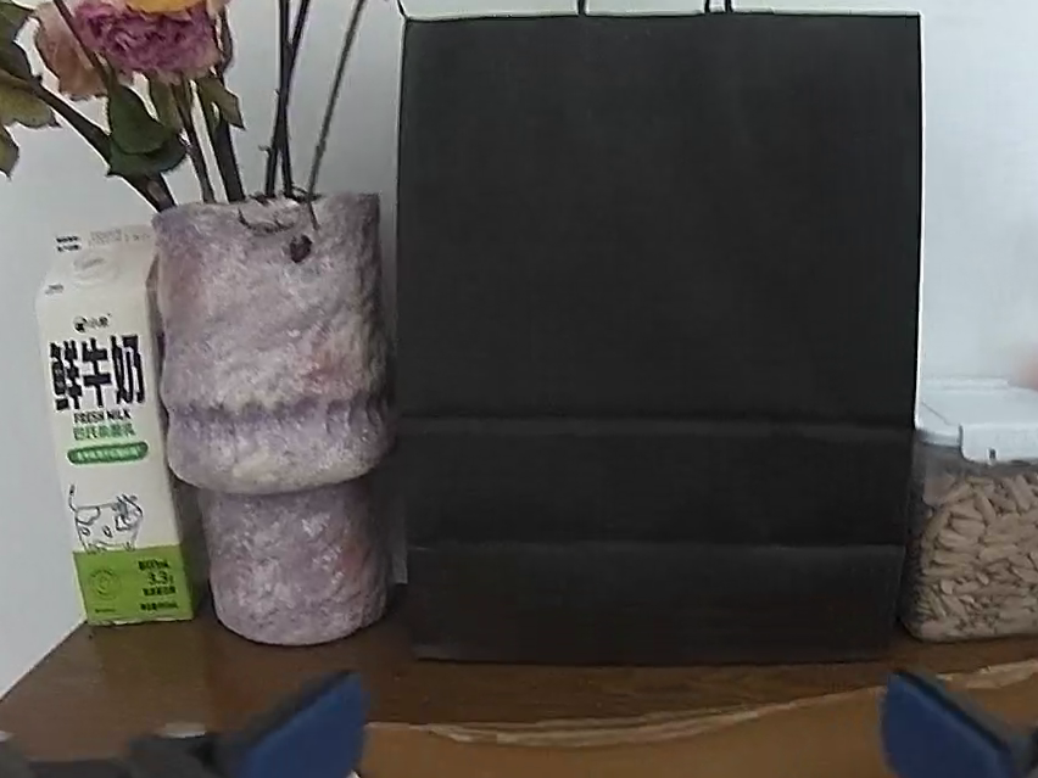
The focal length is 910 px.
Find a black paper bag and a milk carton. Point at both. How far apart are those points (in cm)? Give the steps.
Black paper bag: at (659, 334), depth ~ 42.8 cm
Milk carton: at (109, 432), depth ~ 45.7 cm
Gap in the image plane ~ 31.2 cm
Depth gap = 45.7 - 42.8 = 2.9 cm
Total distance = sqrt(gap in the image plane**2 + depth gap**2) = sqrt(31.2**2 + 2.9**2) = 31.3 cm
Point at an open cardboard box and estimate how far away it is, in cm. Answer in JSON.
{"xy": [755, 735], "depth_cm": 29.5}
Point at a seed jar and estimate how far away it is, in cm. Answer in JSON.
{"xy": [993, 511], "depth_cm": 44.8}
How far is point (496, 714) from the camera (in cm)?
42.2
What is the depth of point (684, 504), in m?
0.45
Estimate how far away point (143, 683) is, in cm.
42.3
